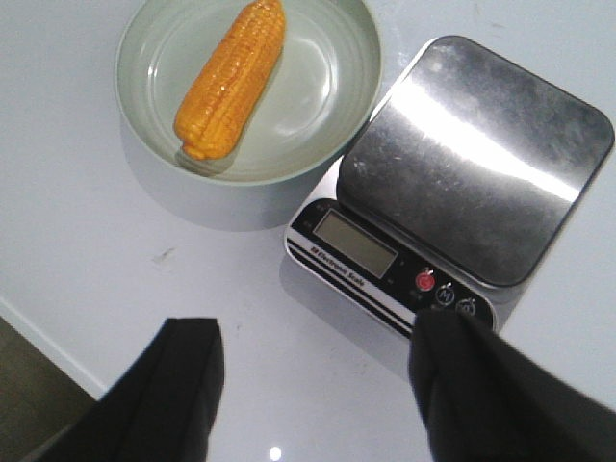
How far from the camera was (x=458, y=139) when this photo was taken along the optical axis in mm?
315

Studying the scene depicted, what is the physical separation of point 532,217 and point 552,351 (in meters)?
0.091

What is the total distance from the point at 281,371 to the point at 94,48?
0.995 ft

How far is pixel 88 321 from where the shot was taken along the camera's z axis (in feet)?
1.090

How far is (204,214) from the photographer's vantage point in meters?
0.351

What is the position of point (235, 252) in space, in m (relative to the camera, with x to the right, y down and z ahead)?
(-0.050, 0.024, 0.342)

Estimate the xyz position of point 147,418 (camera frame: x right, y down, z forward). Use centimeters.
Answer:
(-2.8, 3.5, 8.5)

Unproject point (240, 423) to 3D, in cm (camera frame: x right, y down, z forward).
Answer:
(-4.2, 13.2, 30.8)

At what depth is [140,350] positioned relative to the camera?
32.5 cm

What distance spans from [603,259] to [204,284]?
27.6 centimetres

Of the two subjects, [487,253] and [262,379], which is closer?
[487,253]

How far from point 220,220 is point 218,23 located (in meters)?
0.165

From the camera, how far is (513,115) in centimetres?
31.7

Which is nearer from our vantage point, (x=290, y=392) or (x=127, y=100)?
(x=290, y=392)

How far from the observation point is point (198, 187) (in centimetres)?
35.8

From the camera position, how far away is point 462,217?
300mm

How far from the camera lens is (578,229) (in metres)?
0.334

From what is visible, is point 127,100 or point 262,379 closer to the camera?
point 262,379

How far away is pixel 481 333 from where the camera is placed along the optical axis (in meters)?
0.097

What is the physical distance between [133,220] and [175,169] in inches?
2.26

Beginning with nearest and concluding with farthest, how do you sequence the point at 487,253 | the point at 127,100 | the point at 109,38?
the point at 487,253, the point at 127,100, the point at 109,38

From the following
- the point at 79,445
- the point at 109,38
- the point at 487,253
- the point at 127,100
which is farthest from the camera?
the point at 109,38

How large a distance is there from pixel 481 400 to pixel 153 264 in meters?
0.295
